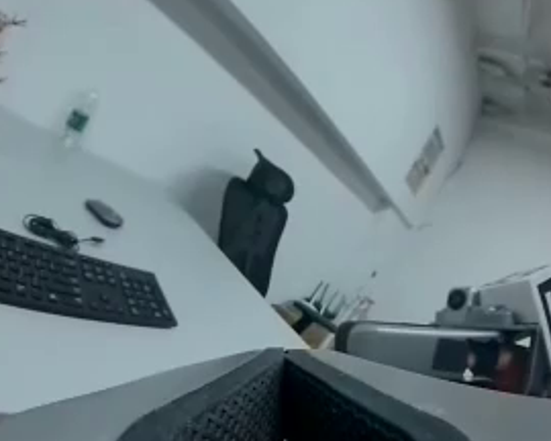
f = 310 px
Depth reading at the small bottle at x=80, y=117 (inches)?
34.8 in

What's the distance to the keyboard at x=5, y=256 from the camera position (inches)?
12.3 in

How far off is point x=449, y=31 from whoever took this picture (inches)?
70.9 in

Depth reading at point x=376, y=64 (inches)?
59.2 in

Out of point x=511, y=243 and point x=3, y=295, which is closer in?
point x=3, y=295

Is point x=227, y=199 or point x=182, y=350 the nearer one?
point x=182, y=350

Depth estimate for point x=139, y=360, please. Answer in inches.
13.9 in

